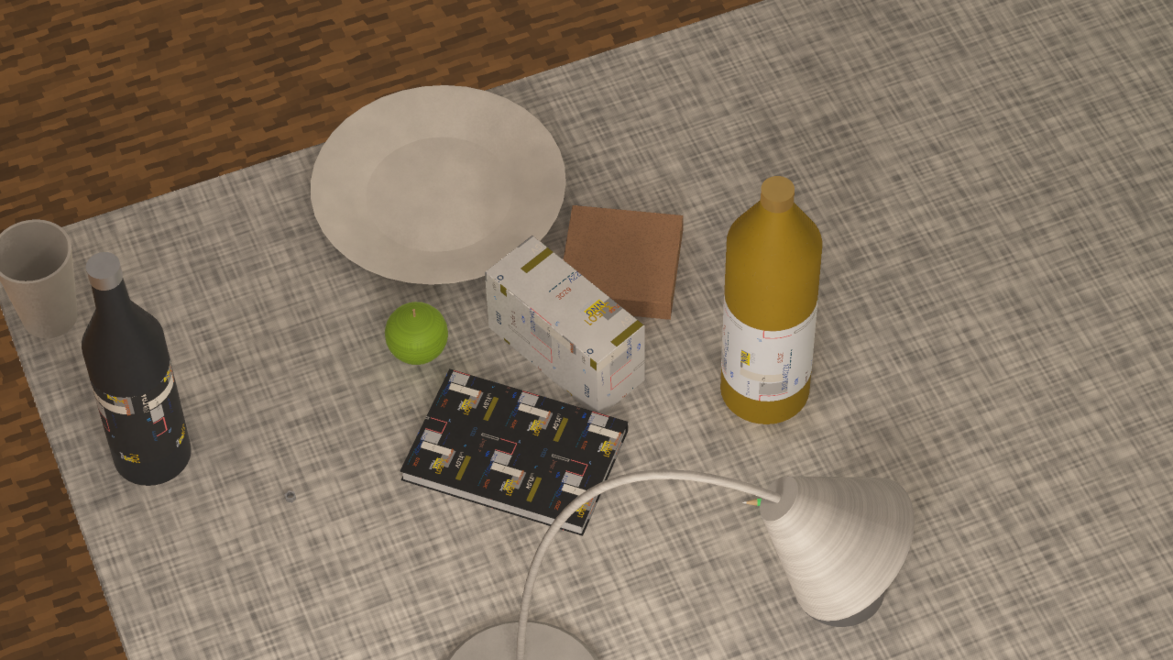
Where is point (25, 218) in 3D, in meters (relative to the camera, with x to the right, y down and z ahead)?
(-0.750, -0.149, 3.650)

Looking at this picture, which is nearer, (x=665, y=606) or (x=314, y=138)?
(x=665, y=606)

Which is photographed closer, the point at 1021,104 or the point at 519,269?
the point at 519,269

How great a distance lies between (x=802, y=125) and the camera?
2.887m

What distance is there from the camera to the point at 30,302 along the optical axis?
267.6 cm

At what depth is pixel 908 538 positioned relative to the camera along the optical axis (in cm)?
215.9

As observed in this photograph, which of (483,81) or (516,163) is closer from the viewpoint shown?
(516,163)

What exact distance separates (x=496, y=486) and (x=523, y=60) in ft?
4.271

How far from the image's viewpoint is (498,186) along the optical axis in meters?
2.839

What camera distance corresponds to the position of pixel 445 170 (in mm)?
2853

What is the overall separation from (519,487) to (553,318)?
16.5 centimetres

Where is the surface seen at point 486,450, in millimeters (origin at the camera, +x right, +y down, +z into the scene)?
(-97, 116, 2632)

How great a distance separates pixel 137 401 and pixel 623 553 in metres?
0.476

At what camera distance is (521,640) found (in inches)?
93.92

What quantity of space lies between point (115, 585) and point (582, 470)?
45.4cm

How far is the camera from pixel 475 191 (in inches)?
111.66

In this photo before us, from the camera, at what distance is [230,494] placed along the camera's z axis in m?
2.627
